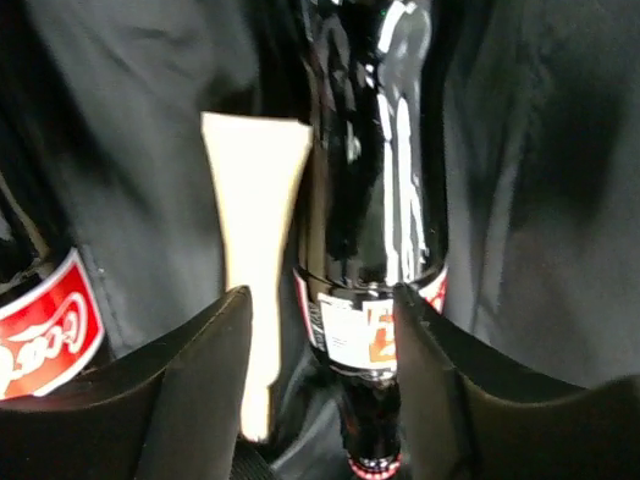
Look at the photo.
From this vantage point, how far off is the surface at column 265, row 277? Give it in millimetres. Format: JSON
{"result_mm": 177}
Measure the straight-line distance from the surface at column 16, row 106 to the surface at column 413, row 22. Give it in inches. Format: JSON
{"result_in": 4.4}
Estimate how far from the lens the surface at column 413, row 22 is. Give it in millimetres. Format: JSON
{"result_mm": 128}
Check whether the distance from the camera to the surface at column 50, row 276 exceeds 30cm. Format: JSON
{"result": false}
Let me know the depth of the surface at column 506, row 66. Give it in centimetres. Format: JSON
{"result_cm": 13.9}
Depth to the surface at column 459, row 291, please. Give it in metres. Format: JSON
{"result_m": 0.198}
